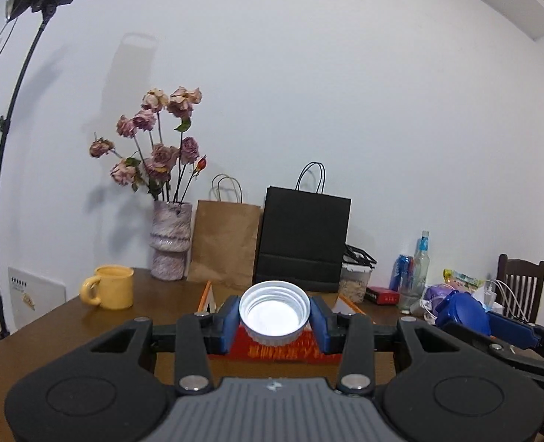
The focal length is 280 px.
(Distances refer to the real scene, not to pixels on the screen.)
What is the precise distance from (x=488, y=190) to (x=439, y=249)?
15.30 inches

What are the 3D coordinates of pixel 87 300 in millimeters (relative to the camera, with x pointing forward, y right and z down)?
(458, -380, 158)

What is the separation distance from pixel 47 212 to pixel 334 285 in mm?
1150

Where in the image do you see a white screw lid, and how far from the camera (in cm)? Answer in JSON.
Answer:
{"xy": [274, 312], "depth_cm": 14.0}

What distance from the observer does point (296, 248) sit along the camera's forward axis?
0.80 meters

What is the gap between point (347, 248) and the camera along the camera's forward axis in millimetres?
836

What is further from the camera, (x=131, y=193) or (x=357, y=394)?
(x=131, y=193)

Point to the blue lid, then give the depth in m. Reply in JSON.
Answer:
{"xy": [463, 313], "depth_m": 0.159}

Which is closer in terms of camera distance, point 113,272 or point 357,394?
point 357,394

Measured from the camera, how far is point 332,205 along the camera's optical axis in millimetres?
805

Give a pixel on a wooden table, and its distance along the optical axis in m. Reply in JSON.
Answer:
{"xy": [73, 335], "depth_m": 0.362}

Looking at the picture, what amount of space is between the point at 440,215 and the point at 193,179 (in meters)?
0.92

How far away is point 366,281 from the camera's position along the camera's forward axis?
824 mm

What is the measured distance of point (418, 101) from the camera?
2.991 ft

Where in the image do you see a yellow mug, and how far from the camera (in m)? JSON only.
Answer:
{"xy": [110, 287], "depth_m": 0.503}

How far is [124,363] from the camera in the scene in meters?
0.06

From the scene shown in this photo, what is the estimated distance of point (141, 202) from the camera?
0.89 metres

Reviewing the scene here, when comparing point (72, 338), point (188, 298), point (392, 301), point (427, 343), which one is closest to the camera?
point (427, 343)

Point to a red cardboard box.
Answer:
[277, 352]

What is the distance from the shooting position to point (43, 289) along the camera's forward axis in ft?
2.85

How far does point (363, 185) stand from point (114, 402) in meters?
0.95

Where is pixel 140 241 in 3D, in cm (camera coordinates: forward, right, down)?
(89.3, -46.2, 6.6)
